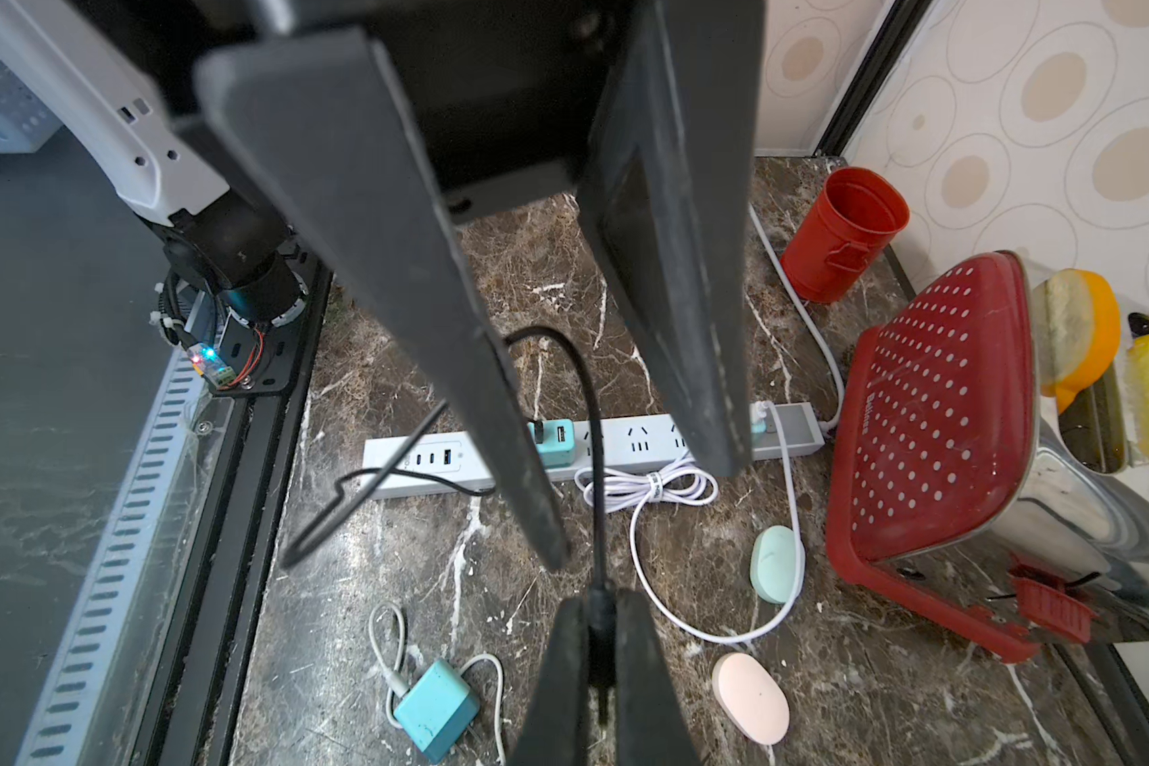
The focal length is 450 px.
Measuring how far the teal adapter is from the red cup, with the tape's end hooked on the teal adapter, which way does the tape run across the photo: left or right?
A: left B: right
B
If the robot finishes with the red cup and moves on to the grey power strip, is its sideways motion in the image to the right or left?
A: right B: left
B
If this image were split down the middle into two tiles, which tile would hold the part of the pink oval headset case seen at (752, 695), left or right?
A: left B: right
B
